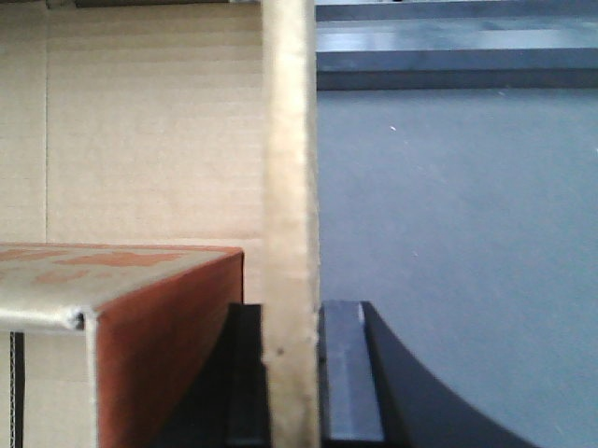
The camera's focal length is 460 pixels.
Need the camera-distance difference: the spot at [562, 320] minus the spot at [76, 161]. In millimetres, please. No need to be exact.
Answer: 247 mm
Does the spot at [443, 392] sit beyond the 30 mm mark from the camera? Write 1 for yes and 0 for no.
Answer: 1
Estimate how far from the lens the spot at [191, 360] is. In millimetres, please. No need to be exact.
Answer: 153 mm
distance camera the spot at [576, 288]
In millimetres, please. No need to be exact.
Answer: 533 mm
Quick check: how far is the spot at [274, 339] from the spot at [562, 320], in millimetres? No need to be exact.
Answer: 534 mm
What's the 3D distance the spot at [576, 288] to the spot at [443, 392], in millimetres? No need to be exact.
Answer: 544 mm
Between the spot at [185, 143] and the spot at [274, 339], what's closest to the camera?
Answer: the spot at [274, 339]
